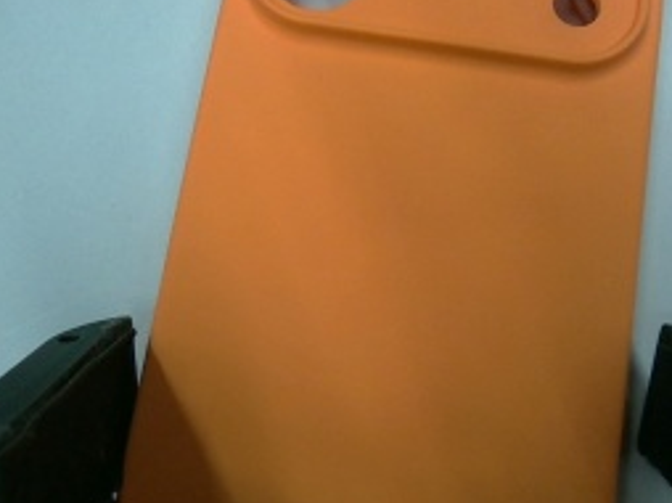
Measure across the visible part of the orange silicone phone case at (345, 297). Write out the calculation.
Physical size ≈ 7.3 cm
Edges: (163, 281), (630, 324)
Apparent size = √((630 - 163)² + (324 - 281)²) = 469 px
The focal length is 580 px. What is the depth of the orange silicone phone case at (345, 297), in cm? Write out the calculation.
Distance from the camera = focal length × physical size / apparent size = 580 × 7.3 / 469 = 9.0 cm
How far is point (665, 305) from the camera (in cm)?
10.1
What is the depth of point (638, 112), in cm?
9.3
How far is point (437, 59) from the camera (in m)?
0.095
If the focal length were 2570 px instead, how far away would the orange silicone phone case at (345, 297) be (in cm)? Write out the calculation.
Distance from the camera = focal length × physical size / apparent size = 2570 × 7.3 / 469 = 40.0 cm
